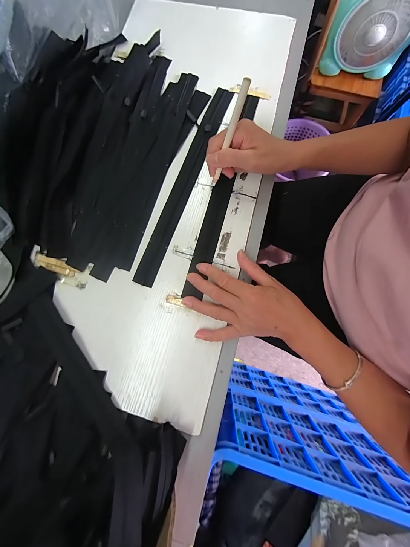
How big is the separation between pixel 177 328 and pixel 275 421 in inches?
19.31

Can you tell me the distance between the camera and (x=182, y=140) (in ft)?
1.143

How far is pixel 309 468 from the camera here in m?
0.511

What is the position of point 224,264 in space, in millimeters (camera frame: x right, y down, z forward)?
(29, -18, 335)

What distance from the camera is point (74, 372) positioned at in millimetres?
333

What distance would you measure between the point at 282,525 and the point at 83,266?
694 mm

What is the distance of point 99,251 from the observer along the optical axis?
1.135 feet

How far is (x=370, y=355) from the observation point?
33.5 centimetres

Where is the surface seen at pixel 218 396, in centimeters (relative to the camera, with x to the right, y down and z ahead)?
(1.9, 16.1, 33.5)

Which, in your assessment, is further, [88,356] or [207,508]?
[207,508]

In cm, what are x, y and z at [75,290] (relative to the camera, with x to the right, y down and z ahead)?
(-19.2, 1.9, 34.7)

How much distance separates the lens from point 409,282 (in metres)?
0.234

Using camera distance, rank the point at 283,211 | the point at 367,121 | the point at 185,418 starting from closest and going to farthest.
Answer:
the point at 185,418 < the point at 283,211 < the point at 367,121

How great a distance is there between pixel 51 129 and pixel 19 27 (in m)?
0.144

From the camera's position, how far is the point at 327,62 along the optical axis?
0.605m

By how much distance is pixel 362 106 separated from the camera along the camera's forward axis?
0.681 metres

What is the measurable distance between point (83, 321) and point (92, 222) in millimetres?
147

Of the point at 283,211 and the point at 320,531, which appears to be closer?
the point at 283,211

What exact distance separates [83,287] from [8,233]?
0.121 m

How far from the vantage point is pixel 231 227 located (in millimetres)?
337

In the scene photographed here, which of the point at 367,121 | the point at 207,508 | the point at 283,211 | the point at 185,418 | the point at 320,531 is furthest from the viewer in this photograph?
the point at 367,121

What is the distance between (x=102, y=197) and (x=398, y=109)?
0.930m

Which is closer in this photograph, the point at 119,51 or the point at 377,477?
the point at 119,51
